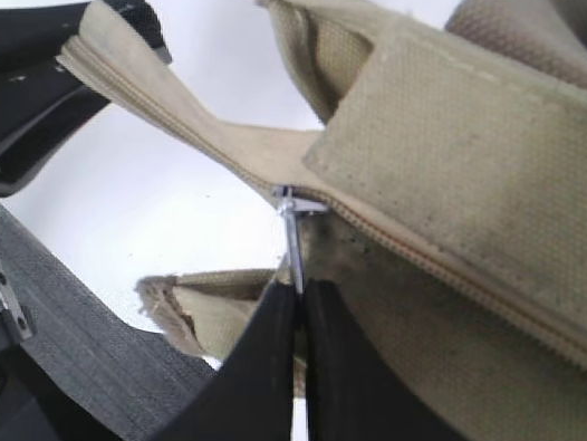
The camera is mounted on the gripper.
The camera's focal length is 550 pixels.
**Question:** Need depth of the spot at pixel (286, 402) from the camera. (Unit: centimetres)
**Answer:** About 7.7 centimetres from the camera.

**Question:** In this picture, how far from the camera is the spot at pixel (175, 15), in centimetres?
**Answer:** Close to 39.0 centimetres.

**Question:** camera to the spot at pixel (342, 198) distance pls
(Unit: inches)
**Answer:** Around 4.6 inches.

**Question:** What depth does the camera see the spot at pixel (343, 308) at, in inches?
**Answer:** Looks like 4.1 inches.

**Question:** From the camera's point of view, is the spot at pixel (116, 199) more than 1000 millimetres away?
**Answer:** nope

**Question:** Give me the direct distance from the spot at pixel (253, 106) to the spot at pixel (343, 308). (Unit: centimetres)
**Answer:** Just about 28.4 centimetres.

